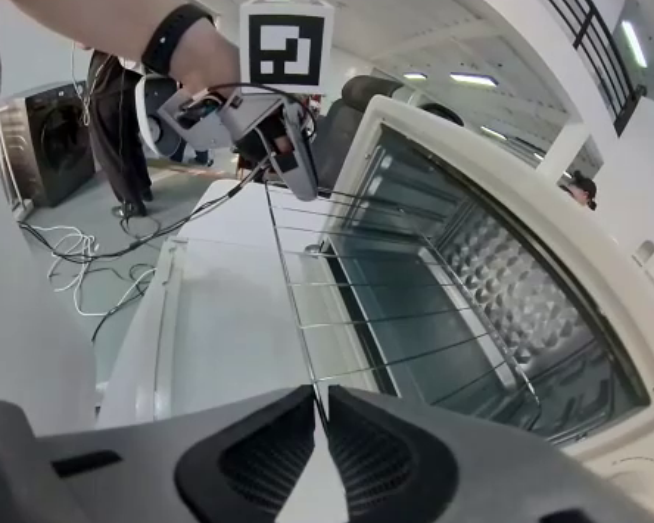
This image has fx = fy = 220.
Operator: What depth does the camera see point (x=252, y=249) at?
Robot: 344 millimeters from the camera.
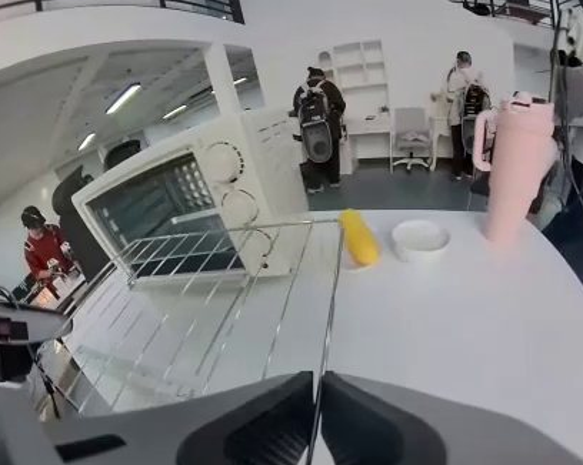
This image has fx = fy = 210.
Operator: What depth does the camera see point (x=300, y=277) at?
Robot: 373 millimeters from the camera.
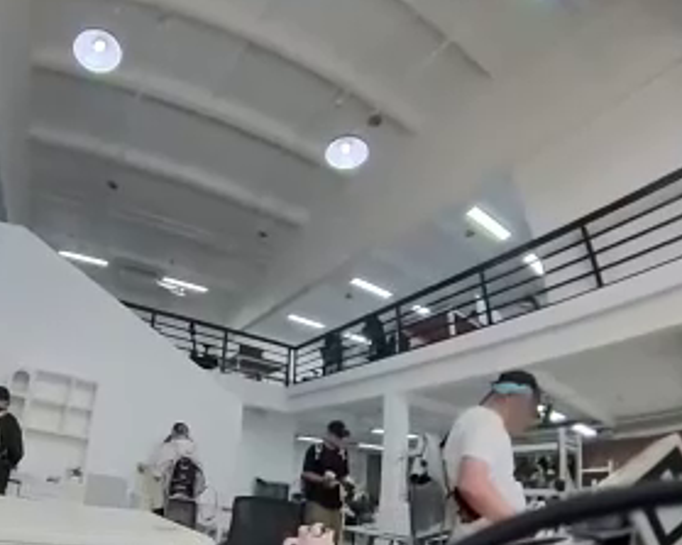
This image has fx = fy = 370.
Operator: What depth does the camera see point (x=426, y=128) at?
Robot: 5558 millimeters from the camera.
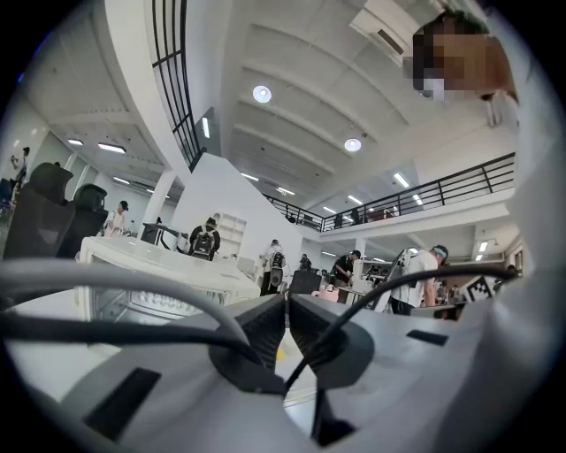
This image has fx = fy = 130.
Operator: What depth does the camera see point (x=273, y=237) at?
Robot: 3939 millimeters from the camera.
